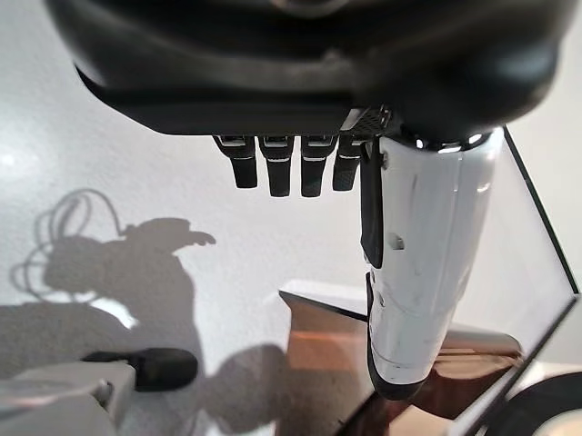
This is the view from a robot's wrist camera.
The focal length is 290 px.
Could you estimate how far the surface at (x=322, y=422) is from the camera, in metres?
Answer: It's 0.657 m away.
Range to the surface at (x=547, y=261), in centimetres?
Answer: Roughly 153.3 cm.
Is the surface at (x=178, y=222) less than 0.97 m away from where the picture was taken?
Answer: yes
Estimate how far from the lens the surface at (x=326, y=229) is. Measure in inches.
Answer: I'd estimate 32.3 in.
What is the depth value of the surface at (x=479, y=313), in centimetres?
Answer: The camera is 107.5 cm from the surface at (x=479, y=313).
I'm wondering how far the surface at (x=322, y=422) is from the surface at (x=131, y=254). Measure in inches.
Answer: About 21.4 in, straight-line.
